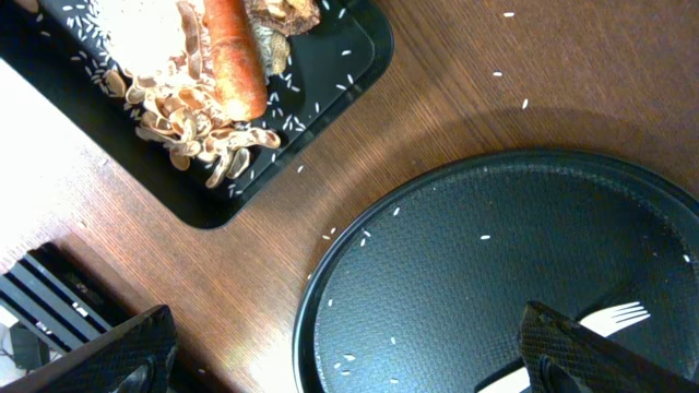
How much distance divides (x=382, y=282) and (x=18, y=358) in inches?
13.00

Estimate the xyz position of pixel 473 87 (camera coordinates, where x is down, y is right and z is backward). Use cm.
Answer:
(-7.8, 8.7, -25.2)

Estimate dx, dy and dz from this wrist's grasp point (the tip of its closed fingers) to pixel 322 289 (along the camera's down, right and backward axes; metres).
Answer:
(0.043, -0.022, -0.198)

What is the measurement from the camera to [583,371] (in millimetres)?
71

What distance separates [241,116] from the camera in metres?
0.23

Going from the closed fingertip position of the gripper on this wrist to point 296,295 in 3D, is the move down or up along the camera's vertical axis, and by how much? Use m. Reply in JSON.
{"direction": "down", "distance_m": 0.050}

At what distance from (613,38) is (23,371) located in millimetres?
543

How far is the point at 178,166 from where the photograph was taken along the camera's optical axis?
27.2 centimetres

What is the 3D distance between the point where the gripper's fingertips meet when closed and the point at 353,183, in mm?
186

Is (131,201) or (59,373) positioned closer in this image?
(59,373)

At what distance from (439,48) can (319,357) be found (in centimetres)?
27.0

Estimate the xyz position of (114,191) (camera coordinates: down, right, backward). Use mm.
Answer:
(-5, -192, -285)

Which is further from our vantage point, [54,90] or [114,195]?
[114,195]

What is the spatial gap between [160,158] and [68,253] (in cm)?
12.9

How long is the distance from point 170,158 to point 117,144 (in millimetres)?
37

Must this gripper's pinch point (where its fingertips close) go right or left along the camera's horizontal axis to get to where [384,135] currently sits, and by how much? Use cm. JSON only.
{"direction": "right", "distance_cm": 2.6}

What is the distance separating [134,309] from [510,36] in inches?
14.87

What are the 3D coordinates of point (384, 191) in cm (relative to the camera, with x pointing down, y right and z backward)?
(-0.5, 2.6, -27.7)

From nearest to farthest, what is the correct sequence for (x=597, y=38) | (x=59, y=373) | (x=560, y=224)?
(x=59, y=373) < (x=597, y=38) < (x=560, y=224)

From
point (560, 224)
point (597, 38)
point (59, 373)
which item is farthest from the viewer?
point (560, 224)

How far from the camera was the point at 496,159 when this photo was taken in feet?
0.84

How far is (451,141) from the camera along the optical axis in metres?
0.26

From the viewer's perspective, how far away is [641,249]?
275 millimetres

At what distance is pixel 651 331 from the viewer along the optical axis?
0.965 ft

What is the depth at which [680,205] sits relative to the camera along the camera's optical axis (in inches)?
10.00

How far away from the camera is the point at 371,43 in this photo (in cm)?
24.4

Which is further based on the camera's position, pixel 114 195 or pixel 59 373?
pixel 114 195
